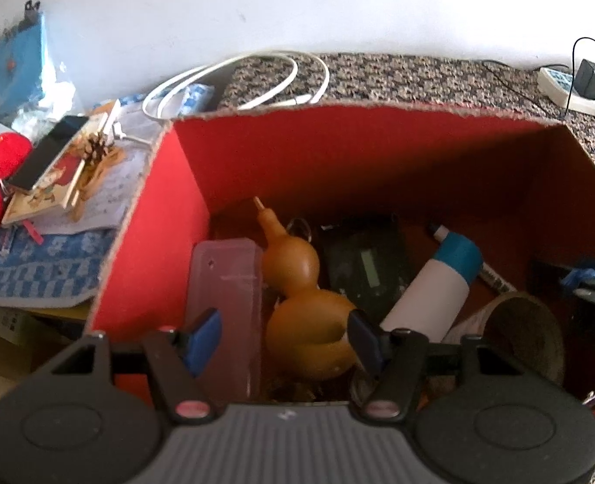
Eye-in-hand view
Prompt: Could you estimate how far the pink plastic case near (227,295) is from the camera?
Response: approx. 20.6 centimetres

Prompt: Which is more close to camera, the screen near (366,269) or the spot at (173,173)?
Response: the spot at (173,173)

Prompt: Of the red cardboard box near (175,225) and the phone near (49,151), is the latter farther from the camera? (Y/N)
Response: Y

